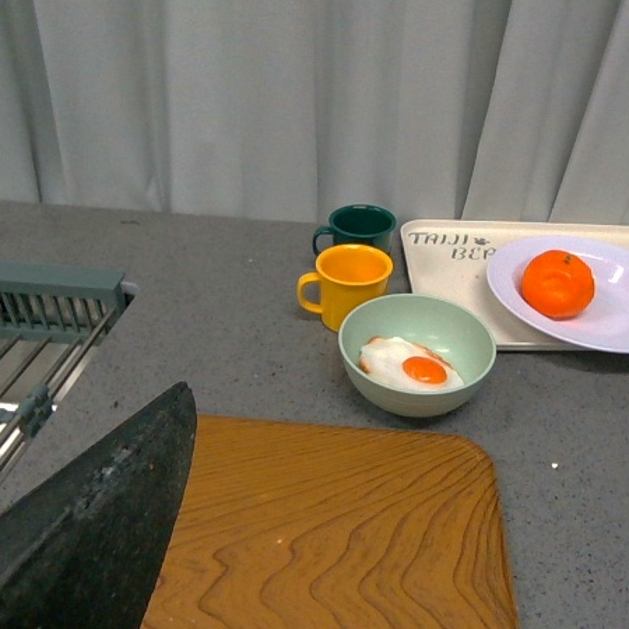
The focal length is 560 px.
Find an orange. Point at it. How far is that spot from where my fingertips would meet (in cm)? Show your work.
Where the fingertips would meet: pixel (429, 403), depth ≈ 10.2 cm
Orange: pixel (558, 280), depth ≈ 58.2 cm
Ahead = object depth - fingertip depth = 58.2 - 10.2 = 48.0 cm
Right of the fingertips ≈ 18.4 cm
Down from the fingertips ≈ -4.1 cm
Distance = √(ahead² + right² + down²) = √(48.0² + 18.4² + (-4.1)²) = 51.6 cm
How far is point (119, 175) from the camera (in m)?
0.77
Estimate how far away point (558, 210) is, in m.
0.76
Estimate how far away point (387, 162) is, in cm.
73.4
